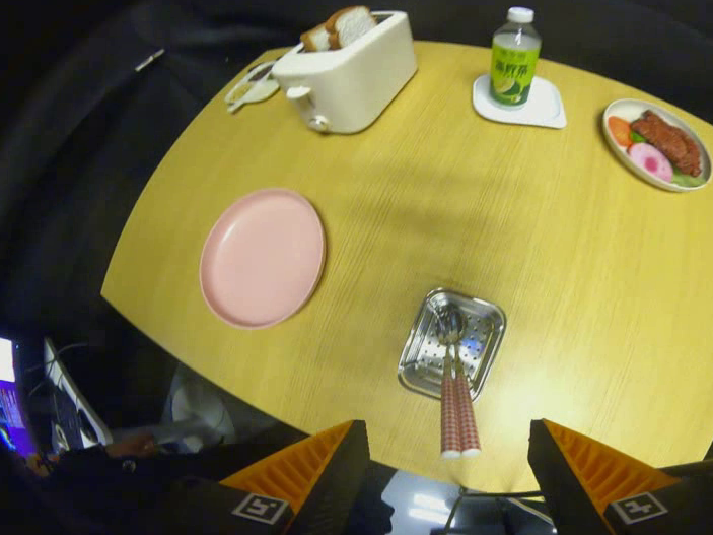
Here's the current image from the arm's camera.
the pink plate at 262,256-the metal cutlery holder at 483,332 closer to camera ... The metal cutlery holder
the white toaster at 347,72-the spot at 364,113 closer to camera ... The white toaster at 347,72
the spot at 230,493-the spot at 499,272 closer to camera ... The spot at 230,493
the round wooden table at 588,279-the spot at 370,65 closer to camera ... The round wooden table at 588,279
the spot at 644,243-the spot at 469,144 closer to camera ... The spot at 644,243
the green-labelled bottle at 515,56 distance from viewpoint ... 11.7 inches
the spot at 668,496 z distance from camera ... 1.4 inches
